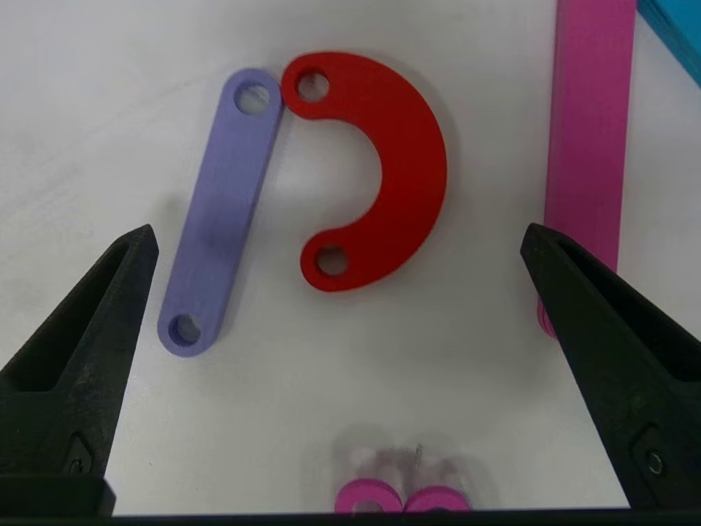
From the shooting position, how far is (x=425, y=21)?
0.140 m

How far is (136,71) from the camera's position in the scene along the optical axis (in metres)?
0.140

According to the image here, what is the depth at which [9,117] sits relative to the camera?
14.1 cm

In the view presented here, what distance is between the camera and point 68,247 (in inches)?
5.63

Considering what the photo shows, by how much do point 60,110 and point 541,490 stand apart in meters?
0.190

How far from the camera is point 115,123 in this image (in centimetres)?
14.1

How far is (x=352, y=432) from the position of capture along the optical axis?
147 mm

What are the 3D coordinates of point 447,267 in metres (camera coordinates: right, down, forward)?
(0.028, 0.001, 0.144)

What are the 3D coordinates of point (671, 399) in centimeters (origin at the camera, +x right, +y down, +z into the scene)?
(4.8, 2.1, 7.5)

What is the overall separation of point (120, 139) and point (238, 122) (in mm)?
40

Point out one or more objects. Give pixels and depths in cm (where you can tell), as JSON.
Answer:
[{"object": "purple bar", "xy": [221, 212], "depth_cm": 13.6}, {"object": "red half-ring", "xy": [389, 165]}]

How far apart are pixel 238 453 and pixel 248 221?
74 millimetres

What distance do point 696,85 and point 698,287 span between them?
57mm

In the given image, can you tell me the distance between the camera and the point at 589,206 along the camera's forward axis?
136mm

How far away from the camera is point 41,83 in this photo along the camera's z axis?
0.140m
